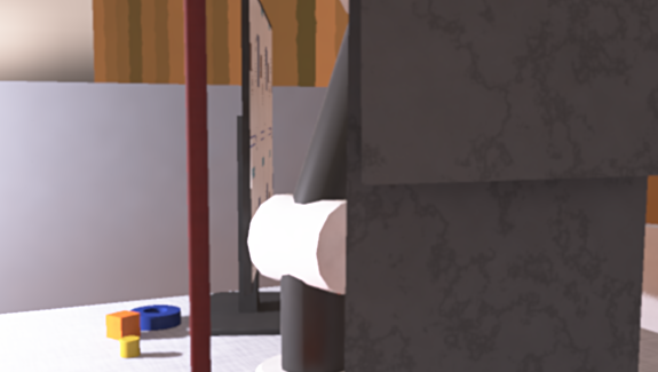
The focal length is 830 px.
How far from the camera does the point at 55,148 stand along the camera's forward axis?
1.42 m

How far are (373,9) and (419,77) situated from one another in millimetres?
41

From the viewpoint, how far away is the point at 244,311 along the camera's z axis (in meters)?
1.14

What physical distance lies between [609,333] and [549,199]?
0.10 metres

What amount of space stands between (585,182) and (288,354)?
403 mm

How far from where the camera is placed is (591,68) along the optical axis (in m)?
0.45

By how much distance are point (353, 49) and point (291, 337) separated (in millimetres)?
430

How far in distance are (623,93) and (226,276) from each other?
1.18m

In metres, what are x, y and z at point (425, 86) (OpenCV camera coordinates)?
(0.049, -0.051, 0.420)

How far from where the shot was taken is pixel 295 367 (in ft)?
2.61

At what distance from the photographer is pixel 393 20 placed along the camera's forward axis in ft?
1.35

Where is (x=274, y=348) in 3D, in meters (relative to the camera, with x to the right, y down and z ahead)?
(-0.067, 0.197, 1.006)

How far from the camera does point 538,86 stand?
1.454 ft

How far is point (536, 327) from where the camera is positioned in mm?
483

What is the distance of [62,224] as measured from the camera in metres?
1.43

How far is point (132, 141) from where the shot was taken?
1.47m

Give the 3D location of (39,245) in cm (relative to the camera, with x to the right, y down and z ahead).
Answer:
(-48.8, 10.1, 142.0)
